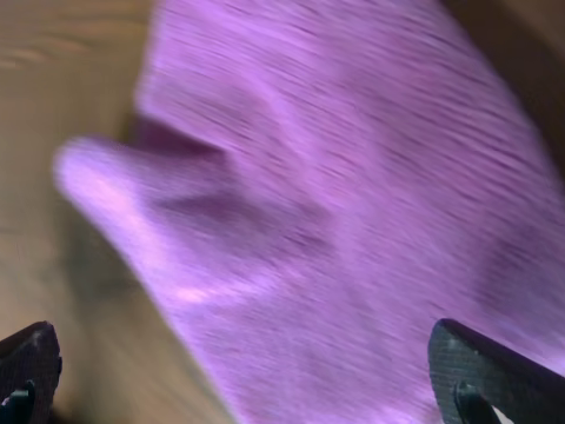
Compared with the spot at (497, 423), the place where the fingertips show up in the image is higher.
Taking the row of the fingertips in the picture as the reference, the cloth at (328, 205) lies above it.
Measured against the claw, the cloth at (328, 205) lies right.
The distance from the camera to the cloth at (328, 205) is 182 millimeters.
